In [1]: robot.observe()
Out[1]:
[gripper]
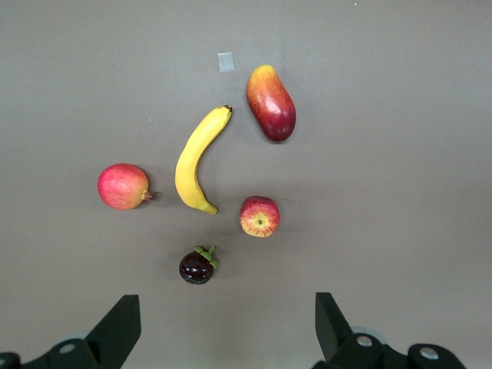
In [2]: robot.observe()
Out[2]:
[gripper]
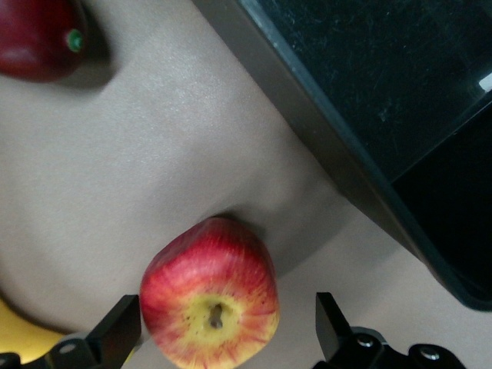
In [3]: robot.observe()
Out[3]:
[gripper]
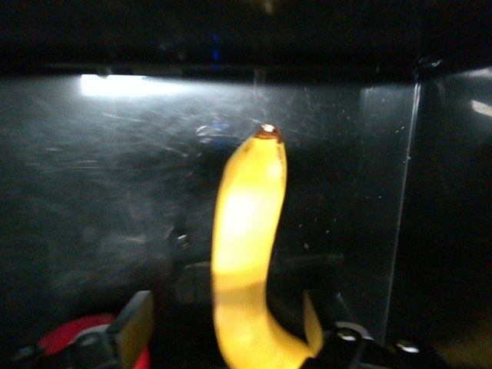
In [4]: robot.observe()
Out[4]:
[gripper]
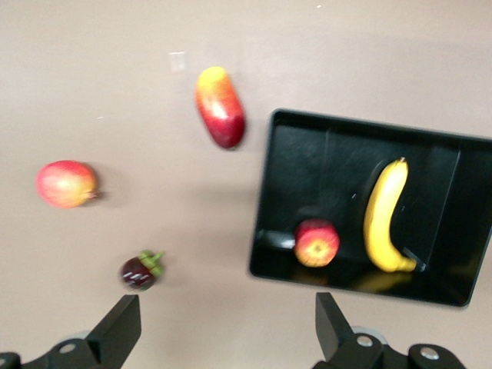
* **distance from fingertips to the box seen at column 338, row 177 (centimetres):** 37.8
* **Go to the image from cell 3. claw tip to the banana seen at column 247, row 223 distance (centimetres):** 4.5
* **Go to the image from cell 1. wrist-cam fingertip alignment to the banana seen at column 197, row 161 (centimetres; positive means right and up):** [-7.7, 7.7]
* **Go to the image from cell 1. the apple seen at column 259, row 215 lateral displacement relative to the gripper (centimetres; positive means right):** 2.8
